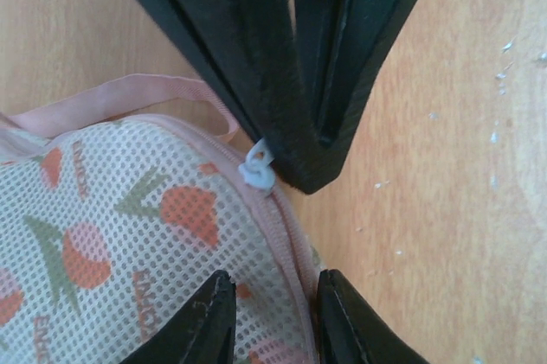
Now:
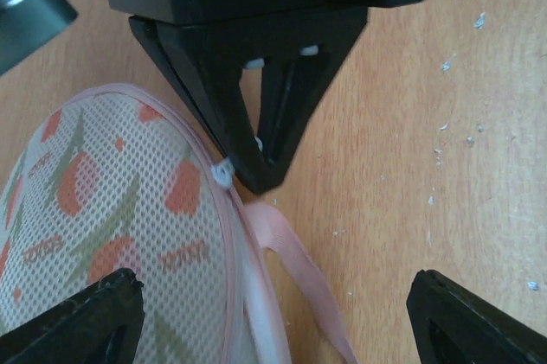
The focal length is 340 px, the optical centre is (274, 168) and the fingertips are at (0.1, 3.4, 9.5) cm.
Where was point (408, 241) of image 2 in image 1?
[466, 188]
